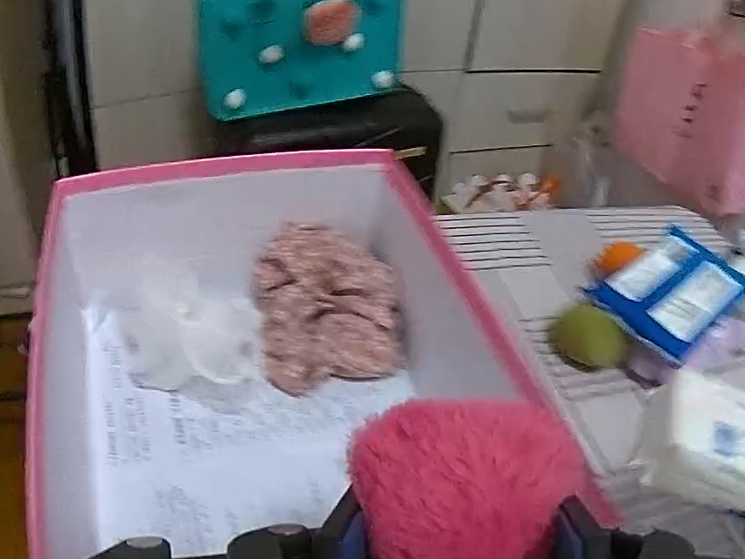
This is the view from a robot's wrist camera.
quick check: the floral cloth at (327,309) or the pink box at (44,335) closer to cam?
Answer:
It's the pink box.
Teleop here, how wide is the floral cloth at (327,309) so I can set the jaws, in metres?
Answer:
Close to 0.086 m.
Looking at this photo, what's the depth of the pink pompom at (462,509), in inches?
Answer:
The camera is 5.0 in from the pink pompom at (462,509).
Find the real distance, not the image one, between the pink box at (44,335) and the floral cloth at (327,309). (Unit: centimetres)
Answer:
They're about 17.6 cm apart.
